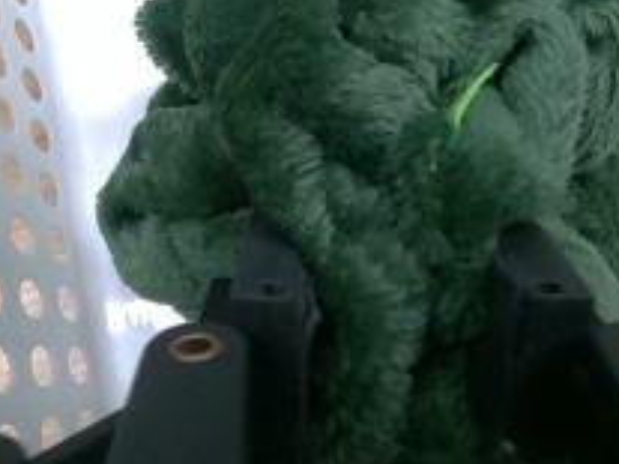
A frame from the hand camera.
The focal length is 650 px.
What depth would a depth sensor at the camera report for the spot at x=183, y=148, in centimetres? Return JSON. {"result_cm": 10.2}
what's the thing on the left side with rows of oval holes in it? it looks like the side of a light-colored basket or bin.
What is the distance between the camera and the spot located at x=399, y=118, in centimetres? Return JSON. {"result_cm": 8.3}
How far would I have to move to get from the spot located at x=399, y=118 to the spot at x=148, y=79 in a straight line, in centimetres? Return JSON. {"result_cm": 11.1}
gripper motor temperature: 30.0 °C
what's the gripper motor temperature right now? 30.0 °c
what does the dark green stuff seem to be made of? it seems to be a soft, fluffy fabric like plush fleece.
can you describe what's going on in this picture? a black two-fingered gripper is reaching down to a bunched-up pile of fuzzy dark green fabric, with some of it between the fingers. the fabric seems to be in a pale basket with holes in its side, and a small bright green strip pokes out of the folds.
